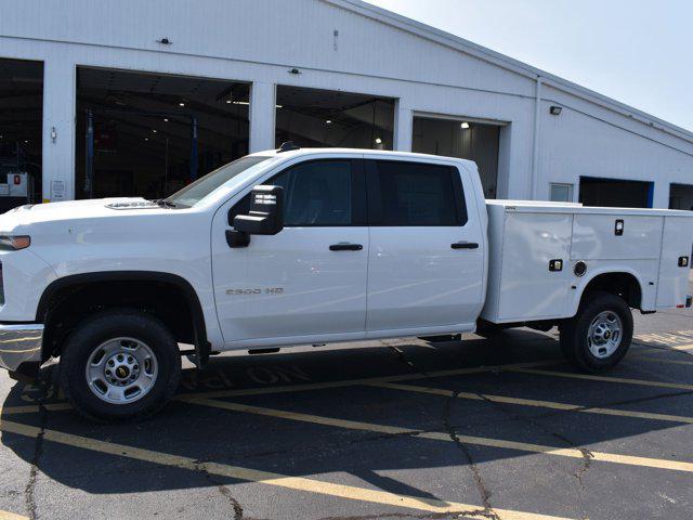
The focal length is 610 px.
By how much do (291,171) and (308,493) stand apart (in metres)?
2.54

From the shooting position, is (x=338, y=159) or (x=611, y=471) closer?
(x=611, y=471)

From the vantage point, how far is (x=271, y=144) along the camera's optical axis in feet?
45.4

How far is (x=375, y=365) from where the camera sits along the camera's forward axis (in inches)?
260

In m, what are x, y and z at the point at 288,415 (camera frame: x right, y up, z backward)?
(-0.47, -1.27, -5.00)

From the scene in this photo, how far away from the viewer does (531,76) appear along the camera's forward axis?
1645 cm

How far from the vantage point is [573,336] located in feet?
20.8

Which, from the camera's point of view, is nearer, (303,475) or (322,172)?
(303,475)

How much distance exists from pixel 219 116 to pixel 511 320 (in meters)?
20.7

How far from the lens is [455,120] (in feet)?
53.1

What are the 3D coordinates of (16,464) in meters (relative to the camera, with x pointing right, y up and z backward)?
(-2.12, -1.31, -3.94)

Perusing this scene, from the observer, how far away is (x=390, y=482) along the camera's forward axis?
3.85m

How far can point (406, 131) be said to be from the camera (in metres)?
15.2

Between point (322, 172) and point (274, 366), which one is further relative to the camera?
point (274, 366)

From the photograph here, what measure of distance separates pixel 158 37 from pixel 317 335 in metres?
9.95

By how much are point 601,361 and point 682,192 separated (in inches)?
834

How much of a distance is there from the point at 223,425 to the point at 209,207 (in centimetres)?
168

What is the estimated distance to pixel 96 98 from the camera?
22.5 meters

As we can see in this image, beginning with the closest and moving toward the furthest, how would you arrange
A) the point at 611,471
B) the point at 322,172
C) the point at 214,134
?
the point at 611,471 < the point at 322,172 < the point at 214,134

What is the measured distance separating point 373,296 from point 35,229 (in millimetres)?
2627

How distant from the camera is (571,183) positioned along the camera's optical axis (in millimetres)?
17547

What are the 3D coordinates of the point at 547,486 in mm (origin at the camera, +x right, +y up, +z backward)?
(1276, -1441, -3889)

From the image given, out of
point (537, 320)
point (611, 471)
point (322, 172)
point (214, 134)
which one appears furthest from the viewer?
point (214, 134)
